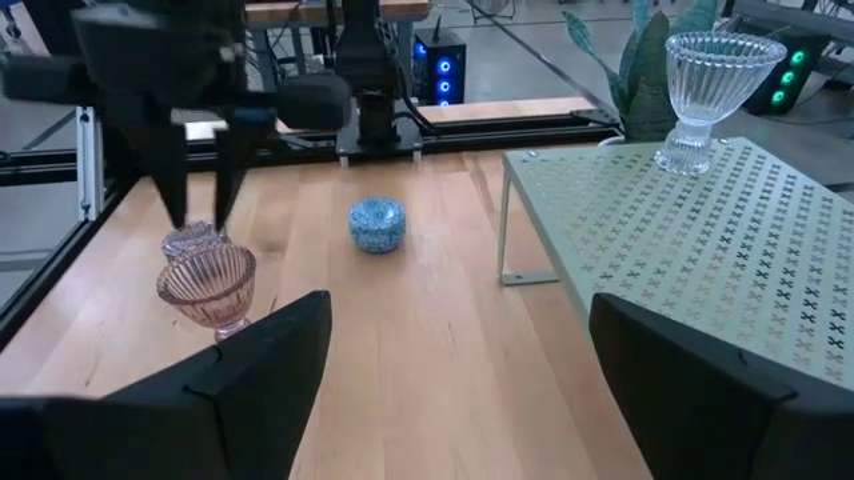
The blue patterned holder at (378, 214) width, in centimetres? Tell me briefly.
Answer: For the blue patterned holder at (378, 214), the width is 5.7 cm.
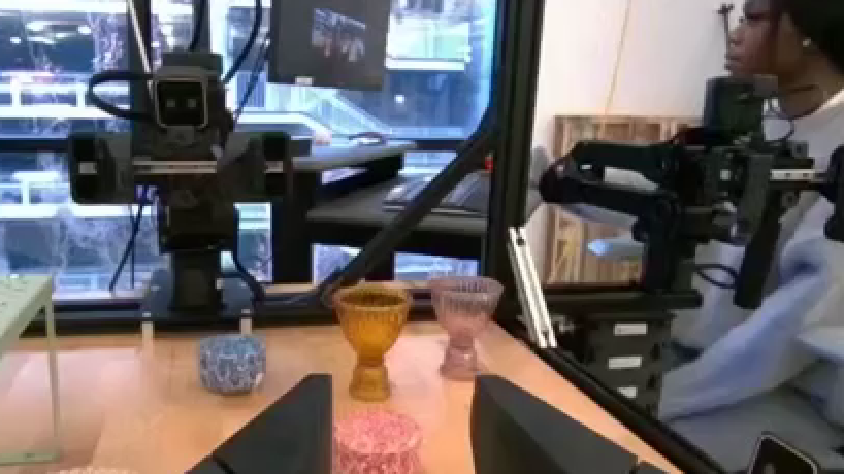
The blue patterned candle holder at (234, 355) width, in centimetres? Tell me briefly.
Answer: For the blue patterned candle holder at (234, 355), the width is 5.9 cm.
